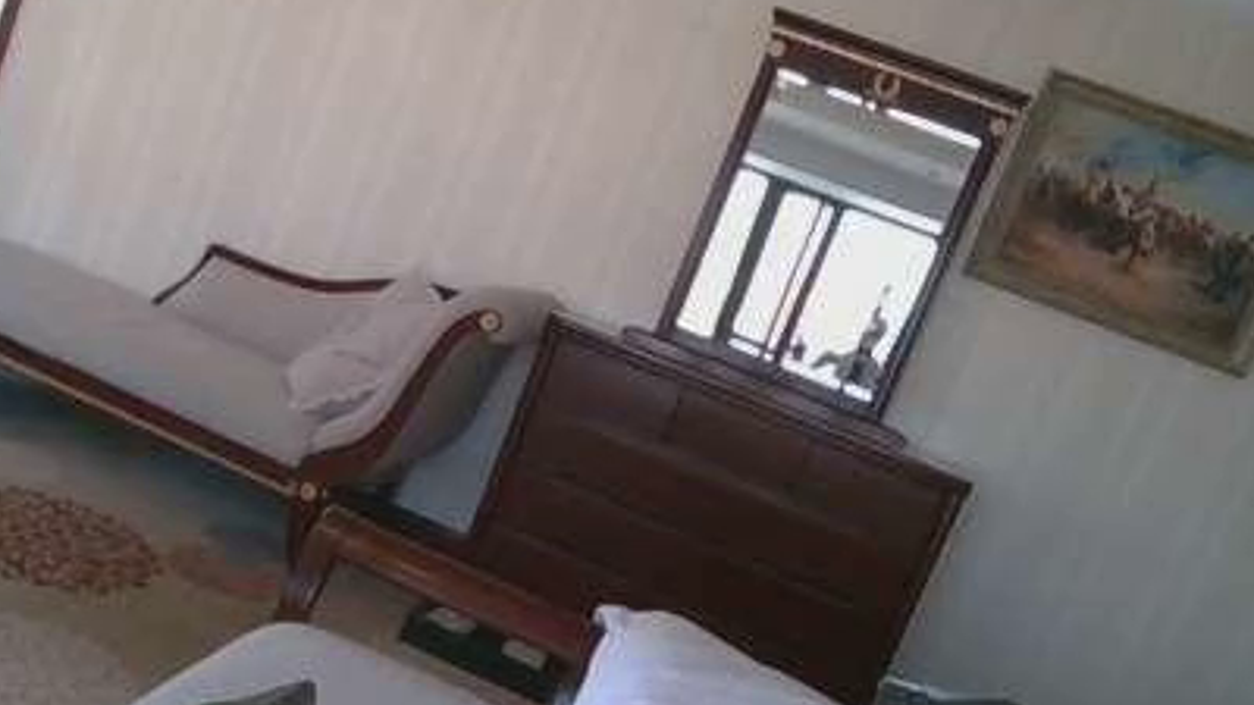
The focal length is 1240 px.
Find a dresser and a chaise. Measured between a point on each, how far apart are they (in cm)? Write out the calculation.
Dresser: pixel (669, 484), depth ≈ 325.5 cm
Chaise: pixel (189, 361), depth ≈ 335.8 cm
Gap across the image ≈ 133.1 cm
Depth gap = 335.8 - 325.5 = 10.3 cm
Total distance = sqrt(gap across the image^2 + depth gap^2) = sqrt(133.1^2 + 10.3^2) = 133.5 cm
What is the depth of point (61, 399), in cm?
392.2
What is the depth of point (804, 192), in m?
3.546
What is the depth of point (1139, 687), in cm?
350.7
